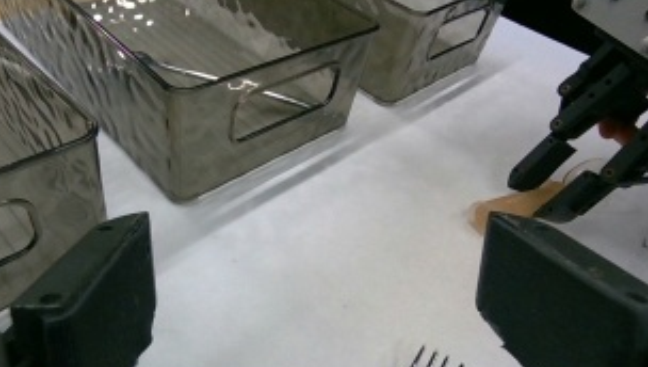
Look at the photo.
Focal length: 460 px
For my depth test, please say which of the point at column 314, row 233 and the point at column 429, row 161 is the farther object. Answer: the point at column 429, row 161
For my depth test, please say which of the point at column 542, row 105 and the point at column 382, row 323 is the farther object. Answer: the point at column 542, row 105
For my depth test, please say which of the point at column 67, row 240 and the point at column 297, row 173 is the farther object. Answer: the point at column 297, row 173
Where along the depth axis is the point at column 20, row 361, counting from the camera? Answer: 0.060m
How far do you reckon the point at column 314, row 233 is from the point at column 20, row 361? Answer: 0.207m
